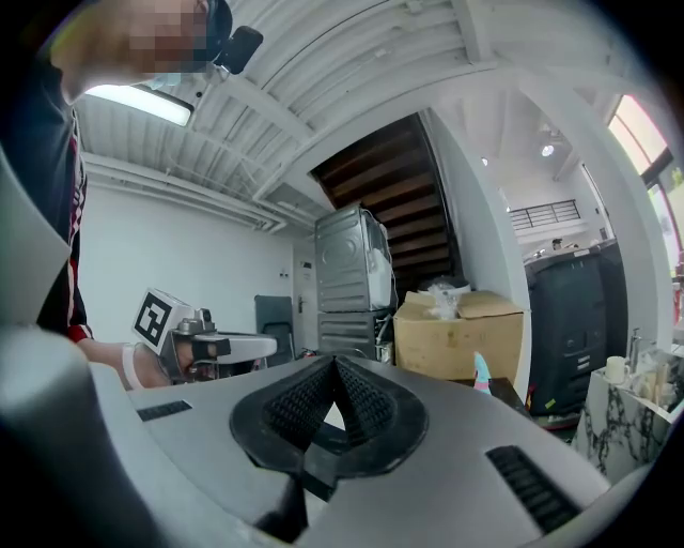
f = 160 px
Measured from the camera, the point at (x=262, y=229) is 247 centimetres away.
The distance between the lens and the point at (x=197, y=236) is 170 centimetres.
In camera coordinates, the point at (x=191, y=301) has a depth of 153 centimetres.
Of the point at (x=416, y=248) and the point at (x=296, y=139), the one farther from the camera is the point at (x=416, y=248).
